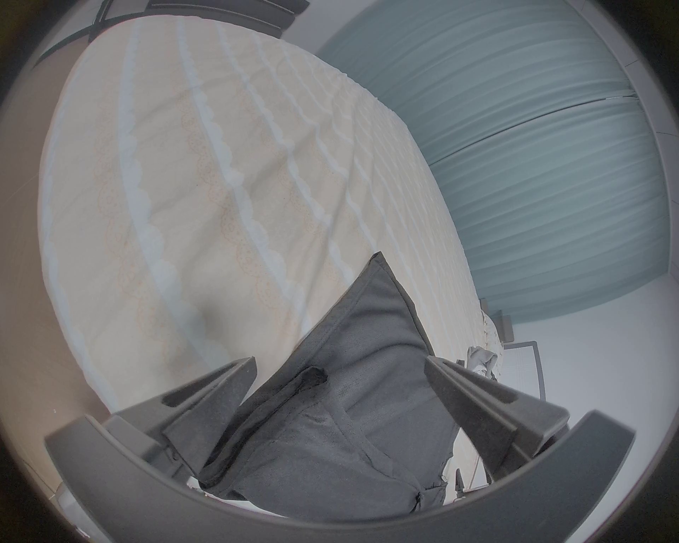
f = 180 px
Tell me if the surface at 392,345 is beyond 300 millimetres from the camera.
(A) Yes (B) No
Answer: B
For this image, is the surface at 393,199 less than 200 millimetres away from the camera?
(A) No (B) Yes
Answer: A
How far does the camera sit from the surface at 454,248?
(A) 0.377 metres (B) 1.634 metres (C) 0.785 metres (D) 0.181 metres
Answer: C
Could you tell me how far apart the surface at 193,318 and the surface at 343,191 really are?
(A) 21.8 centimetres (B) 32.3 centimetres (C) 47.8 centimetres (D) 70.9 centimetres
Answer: A
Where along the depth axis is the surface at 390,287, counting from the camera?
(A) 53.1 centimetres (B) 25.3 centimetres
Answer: B
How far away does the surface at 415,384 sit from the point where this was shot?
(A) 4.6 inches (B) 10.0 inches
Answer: B
